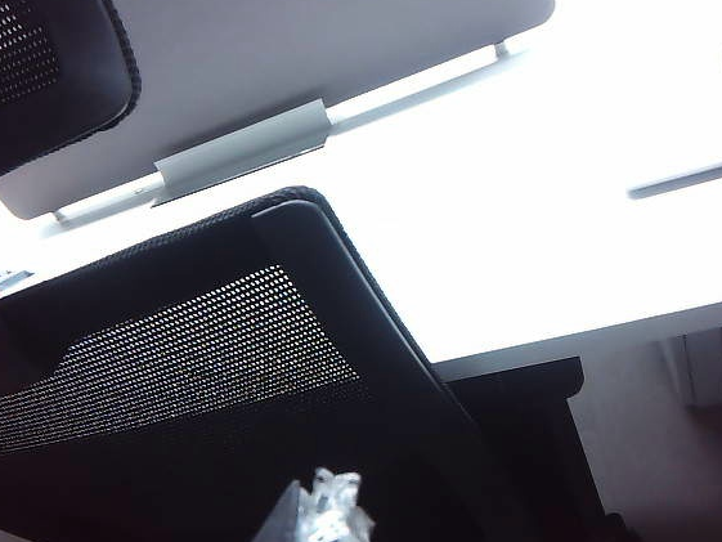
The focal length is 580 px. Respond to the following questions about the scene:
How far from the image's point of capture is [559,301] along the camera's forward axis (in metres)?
0.484

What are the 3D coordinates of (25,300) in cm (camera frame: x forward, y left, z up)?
(33.5, 19.0, -1.7)

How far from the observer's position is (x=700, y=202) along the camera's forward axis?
508mm

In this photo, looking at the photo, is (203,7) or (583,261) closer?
(583,261)

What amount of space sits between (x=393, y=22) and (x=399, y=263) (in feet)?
1.784

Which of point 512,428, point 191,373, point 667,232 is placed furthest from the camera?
point 512,428

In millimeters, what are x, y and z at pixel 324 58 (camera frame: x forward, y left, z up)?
(1031, 64, 377)

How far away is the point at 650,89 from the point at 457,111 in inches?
10.98

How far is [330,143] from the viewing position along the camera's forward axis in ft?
3.321

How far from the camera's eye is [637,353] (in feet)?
4.501

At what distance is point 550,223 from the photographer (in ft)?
1.878

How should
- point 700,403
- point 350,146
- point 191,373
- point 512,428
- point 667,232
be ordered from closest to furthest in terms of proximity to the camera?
point 191,373 < point 667,232 < point 512,428 < point 350,146 < point 700,403

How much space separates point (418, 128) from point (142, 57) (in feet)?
1.768

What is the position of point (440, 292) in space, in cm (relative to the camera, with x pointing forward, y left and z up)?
(55.7, -7.6, -2.1)

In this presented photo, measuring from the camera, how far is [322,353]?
0.356 meters

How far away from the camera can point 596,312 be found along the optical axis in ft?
1.511

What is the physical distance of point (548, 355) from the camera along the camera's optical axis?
47.0 centimetres

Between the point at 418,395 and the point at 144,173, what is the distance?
40.15 inches

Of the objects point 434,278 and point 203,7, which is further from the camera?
point 203,7

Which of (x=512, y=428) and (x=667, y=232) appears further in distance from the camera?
(x=512, y=428)

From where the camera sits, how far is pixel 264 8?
982 mm

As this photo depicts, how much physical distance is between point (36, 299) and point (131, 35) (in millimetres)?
860

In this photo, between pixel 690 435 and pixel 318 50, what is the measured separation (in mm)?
1031
